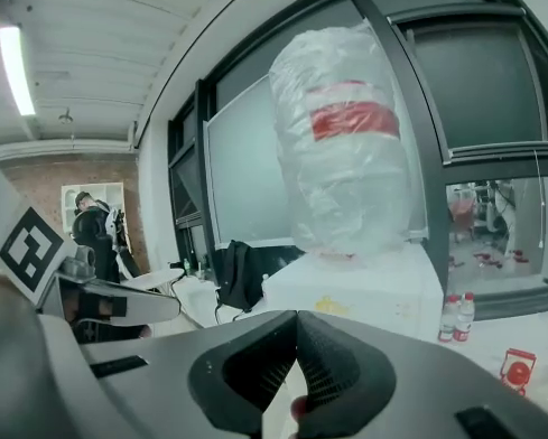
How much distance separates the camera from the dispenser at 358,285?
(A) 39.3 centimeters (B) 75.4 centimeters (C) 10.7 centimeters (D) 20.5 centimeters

D

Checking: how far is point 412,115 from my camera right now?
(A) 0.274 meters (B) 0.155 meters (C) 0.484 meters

C

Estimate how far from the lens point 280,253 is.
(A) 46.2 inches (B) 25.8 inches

A

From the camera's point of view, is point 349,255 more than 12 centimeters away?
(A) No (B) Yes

B

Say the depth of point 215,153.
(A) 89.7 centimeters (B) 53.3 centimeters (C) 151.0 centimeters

C

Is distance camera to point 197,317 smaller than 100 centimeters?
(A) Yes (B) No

B

